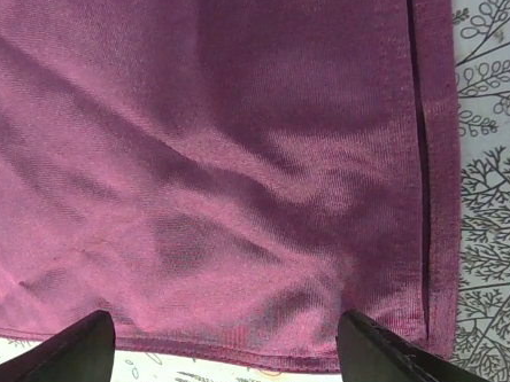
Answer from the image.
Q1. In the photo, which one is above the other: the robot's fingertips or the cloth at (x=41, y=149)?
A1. the cloth at (x=41, y=149)

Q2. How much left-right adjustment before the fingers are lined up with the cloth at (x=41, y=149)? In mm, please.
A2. left: 65

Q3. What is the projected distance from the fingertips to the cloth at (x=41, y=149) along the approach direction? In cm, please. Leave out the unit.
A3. 6.1

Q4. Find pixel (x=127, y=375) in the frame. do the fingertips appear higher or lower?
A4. higher

